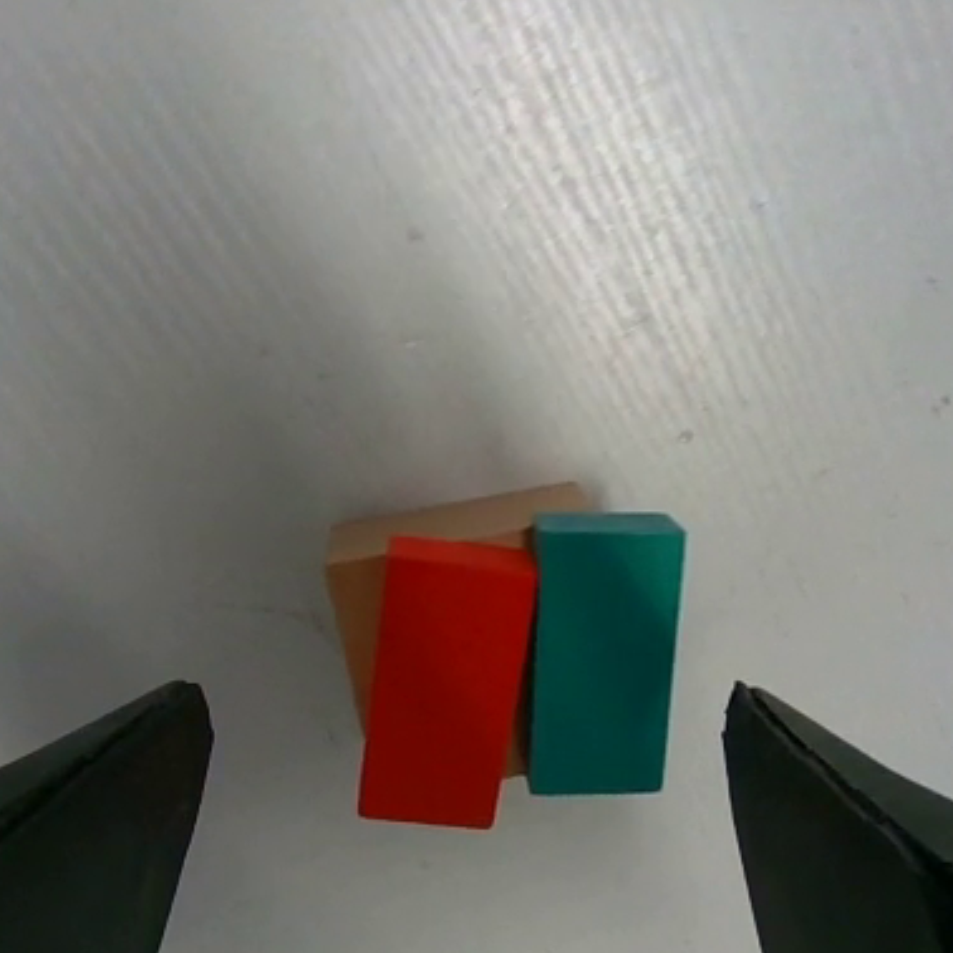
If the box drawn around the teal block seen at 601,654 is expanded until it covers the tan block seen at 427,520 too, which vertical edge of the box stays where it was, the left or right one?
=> right
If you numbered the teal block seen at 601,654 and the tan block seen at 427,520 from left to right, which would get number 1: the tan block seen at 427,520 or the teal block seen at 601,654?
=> the tan block
